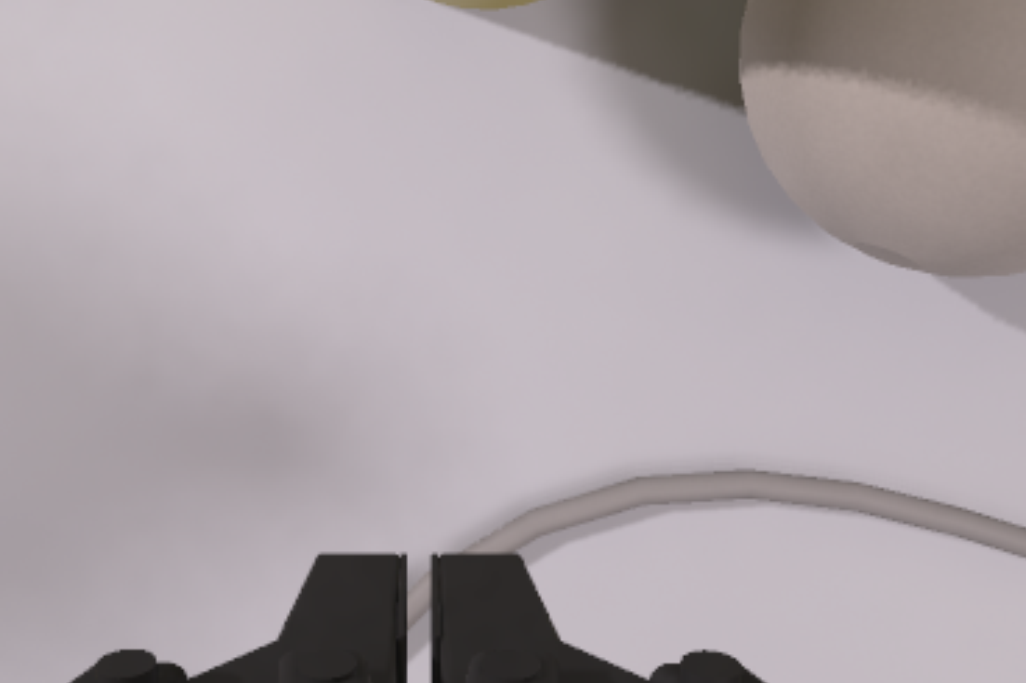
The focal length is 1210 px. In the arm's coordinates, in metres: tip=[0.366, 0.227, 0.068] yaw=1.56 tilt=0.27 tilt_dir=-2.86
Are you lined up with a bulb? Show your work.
Bulb: pixel (999, 43)
Where the gripper would land: (449, 556)
Gap right in the picture ≈ 0.058 m
Gap up in the picture ≈ 0.059 m
Picture right, in the arm's axes = (cos(yaw), sin(yaw)) = (cos(1.56), sin(1.56)) = (0.011, 1.000)
Picture up, in the arm's axes = (-sin(yaw), cos(yaw)) = (-1.000, 0.011)
Move = gap right × picture right + gap up × picture up = 0.058 × (0.011, 1.000) + 0.059 × (-1.000, 0.011) = (-0.058, 0.059) m
Goal = tip + move = (0.366, 0.227) + (-0.058, 0.059) = (0.308, 0.286) m
Distance to move = √((-0.058)² + 0.059²) = 0.083 m
Lined up (within 0.02 m)? 0.083 ≥ 0.02, so no
